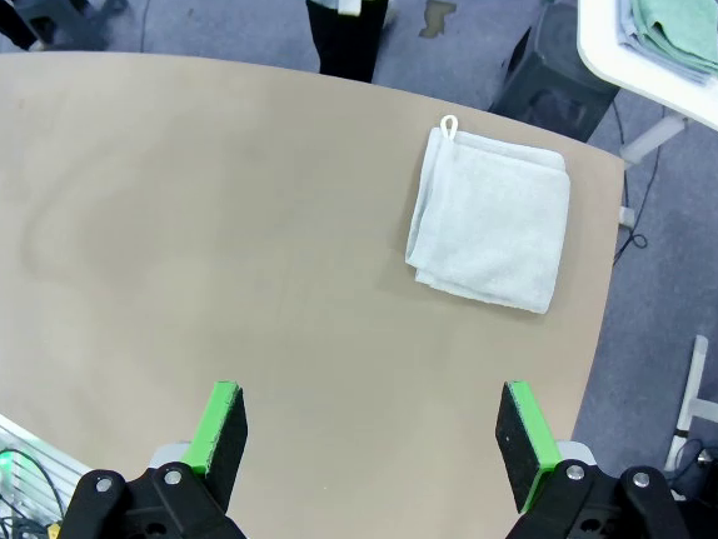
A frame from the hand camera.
### If you stretched a string from the surface at <369, 478> straight to the surface at <682, 394>, how long would it be (metres)? Answer in a sentence.
The surface at <369, 478> and the surface at <682, 394> are 1.443 m apart.

### If you stretched a string from the surface at <683, 23> straight to the surface at <488, 93>, how long would it be (metres)? Answer in a sentence.
The surface at <683, 23> and the surface at <488, 93> are 1.013 m apart.

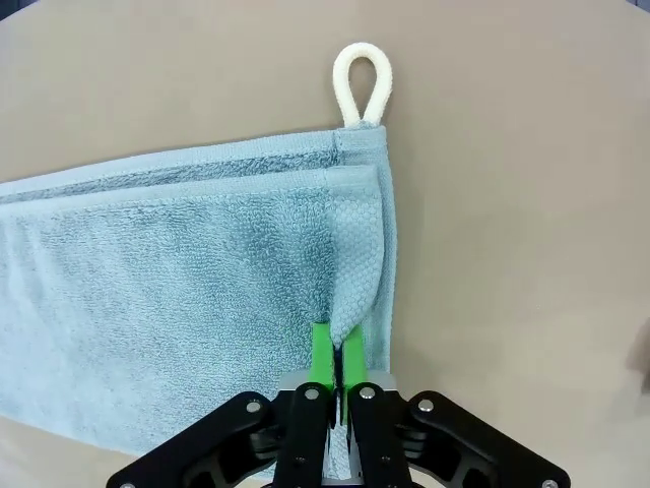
### If you stretched a string from the surface at <599, 271> straight to the surface at <182, 398>, how long would it be (metres)? Answer in a sentence.
The surface at <599, 271> and the surface at <182, 398> are 0.212 m apart.

### If you stretched a string from the surface at <171, 121> straight to the surface at <344, 87>, how long would it be (metres)? Answer in a sentence.
The surface at <171, 121> and the surface at <344, 87> are 0.070 m apart.

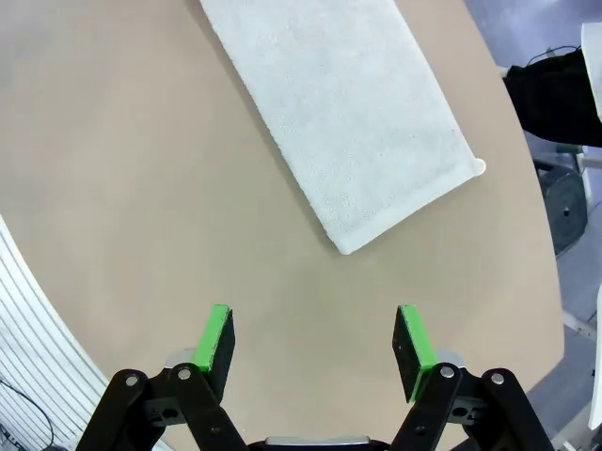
### If you stretched a string from the surface at <122, 413> straight to the surface at <393, 272>, how long would it be (metres)? Answer in a sentence.
The surface at <122, 413> and the surface at <393, 272> are 0.323 m apart.

### If you stretched a string from the surface at <329, 174> straight to the surface at <401, 290>, how long would it be (metres)? Answer in a sentence.
The surface at <329, 174> and the surface at <401, 290> are 0.154 m apart.

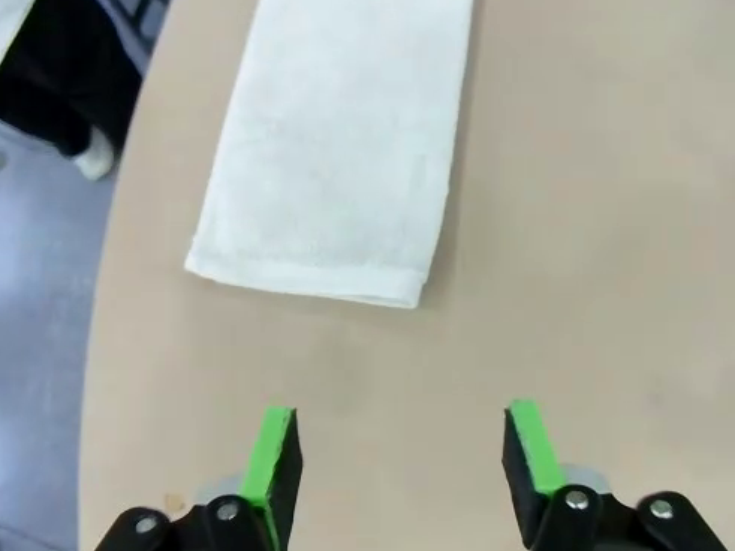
### If you stretched a string from the surface at <68, 232> straight to the surface at <147, 416>, how long would it be (metres)? Answer in a sentence.
The surface at <68, 232> and the surface at <147, 416> are 1.338 m apart.

### If you stretched a string from the surface at <105, 204> straight to the surface at <307, 26>, how long would it be (metres)? Answer in a sentence.
The surface at <105, 204> and the surface at <307, 26> are 1.280 m apart.

